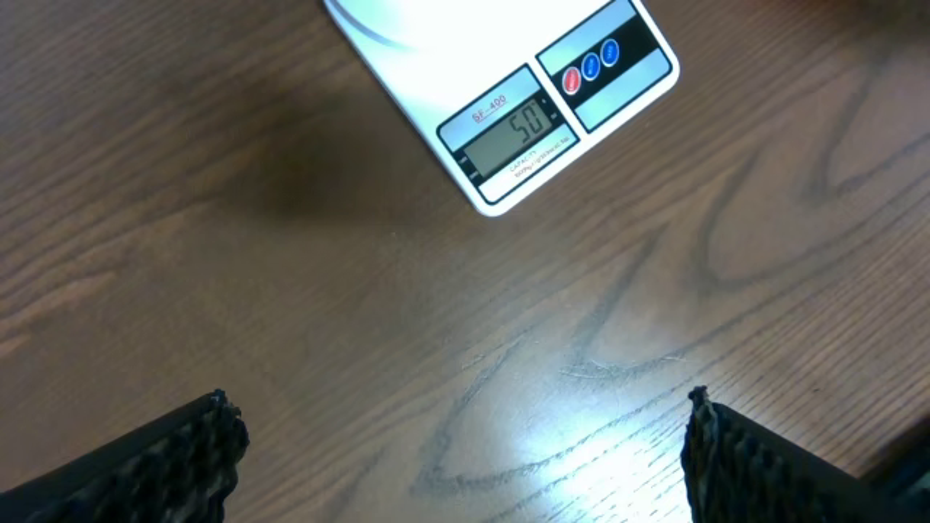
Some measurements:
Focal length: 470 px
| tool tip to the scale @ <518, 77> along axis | 0.22 m. |
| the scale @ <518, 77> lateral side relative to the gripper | Right. |
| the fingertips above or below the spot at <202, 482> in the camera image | Above. |
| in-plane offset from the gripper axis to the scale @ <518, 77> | 0.03 m to the right, then 0.05 m up. |
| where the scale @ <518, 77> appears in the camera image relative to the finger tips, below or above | Above. |
